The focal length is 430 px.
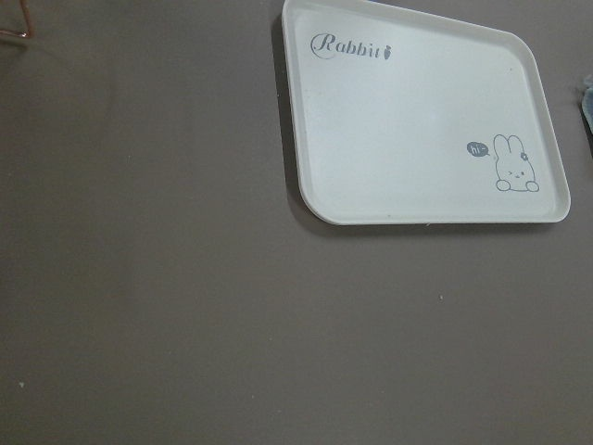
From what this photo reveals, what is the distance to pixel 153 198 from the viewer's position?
30.4 centimetres

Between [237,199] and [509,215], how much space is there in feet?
0.898

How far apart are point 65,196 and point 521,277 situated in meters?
0.395

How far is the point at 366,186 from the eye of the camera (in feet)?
1.221

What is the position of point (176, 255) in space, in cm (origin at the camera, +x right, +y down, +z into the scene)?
(-8.4, 2.1, 30.0)

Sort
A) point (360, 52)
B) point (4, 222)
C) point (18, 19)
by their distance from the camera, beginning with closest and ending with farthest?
1. point (4, 222)
2. point (18, 19)
3. point (360, 52)

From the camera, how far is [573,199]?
0.469 m

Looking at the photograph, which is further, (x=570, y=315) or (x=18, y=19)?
(x=570, y=315)

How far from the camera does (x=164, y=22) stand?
34.2 centimetres

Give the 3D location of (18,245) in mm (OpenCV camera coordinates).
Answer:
(-173, 12, 266)

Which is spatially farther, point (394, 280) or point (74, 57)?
point (394, 280)

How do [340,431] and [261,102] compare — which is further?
[261,102]

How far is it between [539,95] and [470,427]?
36.4 cm

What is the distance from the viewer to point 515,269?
41.2 centimetres

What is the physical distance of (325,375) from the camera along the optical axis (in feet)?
1.041

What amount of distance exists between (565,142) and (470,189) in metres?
0.170

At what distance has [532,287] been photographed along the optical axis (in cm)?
41.4

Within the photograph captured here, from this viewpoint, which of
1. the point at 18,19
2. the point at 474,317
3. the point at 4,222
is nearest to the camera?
the point at 4,222

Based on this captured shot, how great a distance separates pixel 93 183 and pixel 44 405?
0.140 metres

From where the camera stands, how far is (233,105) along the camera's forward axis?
34.5 centimetres

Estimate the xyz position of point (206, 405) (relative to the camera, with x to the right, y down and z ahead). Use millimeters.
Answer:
(-59, 118, 282)

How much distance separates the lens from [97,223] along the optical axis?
0.286 meters

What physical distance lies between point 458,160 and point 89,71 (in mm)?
329
